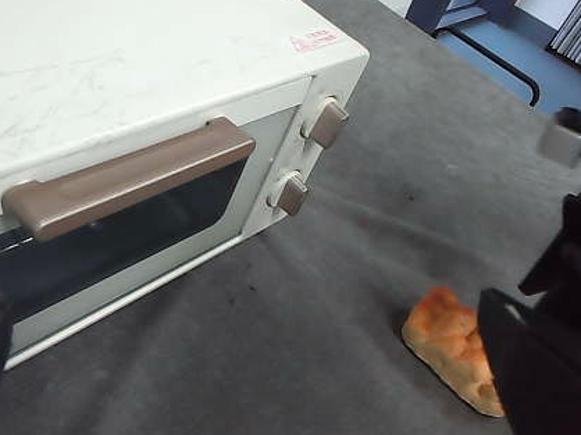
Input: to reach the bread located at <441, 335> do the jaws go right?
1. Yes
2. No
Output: 1
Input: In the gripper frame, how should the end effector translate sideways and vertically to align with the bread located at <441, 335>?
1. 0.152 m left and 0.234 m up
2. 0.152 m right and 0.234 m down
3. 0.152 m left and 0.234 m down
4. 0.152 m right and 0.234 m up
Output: 2
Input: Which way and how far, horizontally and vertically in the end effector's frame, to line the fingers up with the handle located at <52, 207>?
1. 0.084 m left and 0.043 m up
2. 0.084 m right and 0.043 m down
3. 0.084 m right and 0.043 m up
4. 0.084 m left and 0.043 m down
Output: 4
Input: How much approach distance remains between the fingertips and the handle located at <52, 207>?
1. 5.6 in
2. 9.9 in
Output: 1
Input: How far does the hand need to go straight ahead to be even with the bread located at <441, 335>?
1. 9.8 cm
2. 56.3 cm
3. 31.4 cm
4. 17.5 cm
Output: 3
